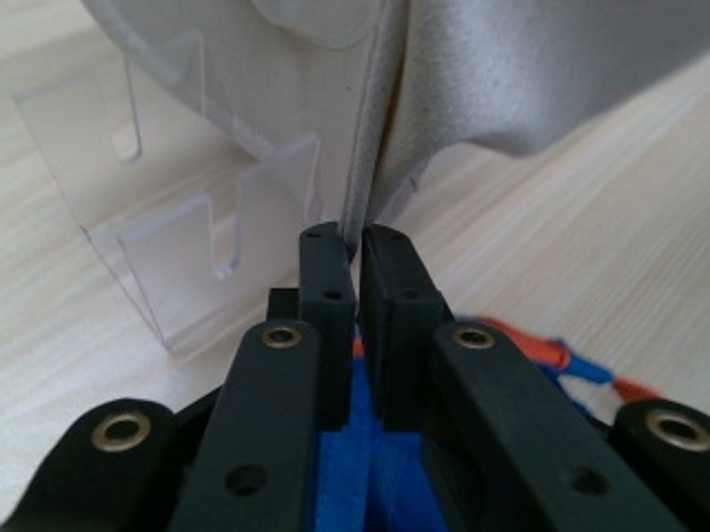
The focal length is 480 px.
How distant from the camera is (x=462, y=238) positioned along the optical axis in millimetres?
218

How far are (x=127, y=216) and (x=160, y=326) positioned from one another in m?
0.069

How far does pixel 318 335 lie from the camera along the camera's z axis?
7.6 centimetres

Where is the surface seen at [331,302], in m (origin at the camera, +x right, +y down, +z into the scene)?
(-0.004, 0.006, 0.084)

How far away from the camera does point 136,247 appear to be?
117 mm

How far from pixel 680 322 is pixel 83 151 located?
24.5 centimetres

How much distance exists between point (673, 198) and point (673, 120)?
0.068m

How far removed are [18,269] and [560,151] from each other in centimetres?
26.0

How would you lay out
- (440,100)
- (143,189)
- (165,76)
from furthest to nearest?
(143,189) > (165,76) > (440,100)

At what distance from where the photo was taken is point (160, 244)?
123 mm

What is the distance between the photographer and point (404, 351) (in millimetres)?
85

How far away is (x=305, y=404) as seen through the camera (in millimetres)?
61

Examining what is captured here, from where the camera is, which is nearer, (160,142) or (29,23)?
(160,142)

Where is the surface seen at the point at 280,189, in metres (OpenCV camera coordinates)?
(-0.022, -0.022, 0.137)

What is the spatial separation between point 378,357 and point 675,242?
0.692 feet

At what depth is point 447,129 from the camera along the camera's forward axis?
92 millimetres

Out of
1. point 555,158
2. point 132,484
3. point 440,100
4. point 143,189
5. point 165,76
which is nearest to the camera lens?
point 132,484

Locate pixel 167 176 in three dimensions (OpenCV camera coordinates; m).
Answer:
(-0.081, -0.039, 0.201)

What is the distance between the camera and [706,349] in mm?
205

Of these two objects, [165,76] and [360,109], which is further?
[165,76]

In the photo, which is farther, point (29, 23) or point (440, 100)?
point (29, 23)

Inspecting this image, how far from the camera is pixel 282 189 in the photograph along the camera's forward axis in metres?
0.139

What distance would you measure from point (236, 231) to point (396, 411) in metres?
0.081
